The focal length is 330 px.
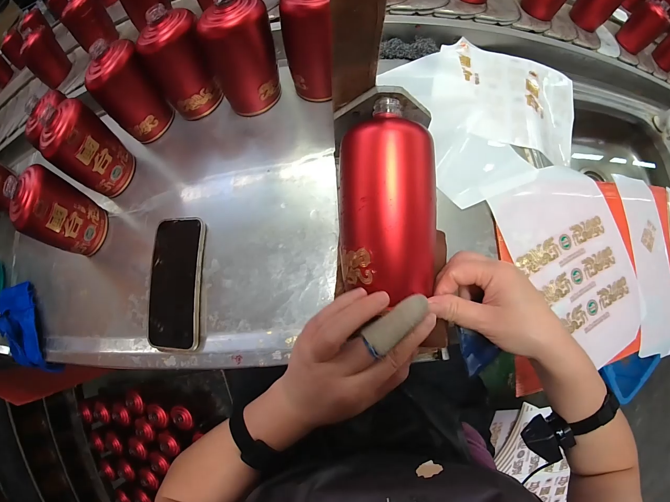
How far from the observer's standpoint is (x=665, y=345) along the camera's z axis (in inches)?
11.71

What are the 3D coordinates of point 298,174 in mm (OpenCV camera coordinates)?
(-46, -92, 389)

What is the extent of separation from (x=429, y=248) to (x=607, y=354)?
0.325 metres

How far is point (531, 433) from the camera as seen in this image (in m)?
0.228

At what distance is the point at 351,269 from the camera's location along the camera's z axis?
26.0 cm

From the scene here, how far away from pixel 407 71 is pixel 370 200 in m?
0.292

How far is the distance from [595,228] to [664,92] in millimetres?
614

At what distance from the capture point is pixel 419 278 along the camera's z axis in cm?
26.2

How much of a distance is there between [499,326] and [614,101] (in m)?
0.575

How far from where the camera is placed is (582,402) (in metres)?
0.203

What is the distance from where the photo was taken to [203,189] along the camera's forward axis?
393 mm

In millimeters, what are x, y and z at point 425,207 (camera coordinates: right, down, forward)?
(75, -37, 263)

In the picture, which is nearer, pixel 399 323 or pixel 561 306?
pixel 399 323

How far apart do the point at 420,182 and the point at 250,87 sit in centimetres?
25.7

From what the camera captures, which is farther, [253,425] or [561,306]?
[561,306]

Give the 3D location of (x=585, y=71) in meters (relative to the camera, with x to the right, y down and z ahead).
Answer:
(0.478, -0.381, 0.431)

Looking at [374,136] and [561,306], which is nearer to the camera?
[374,136]

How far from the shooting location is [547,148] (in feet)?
1.304

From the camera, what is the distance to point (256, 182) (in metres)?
0.388

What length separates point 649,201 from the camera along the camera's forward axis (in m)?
0.354

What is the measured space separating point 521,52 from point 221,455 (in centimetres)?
72.9
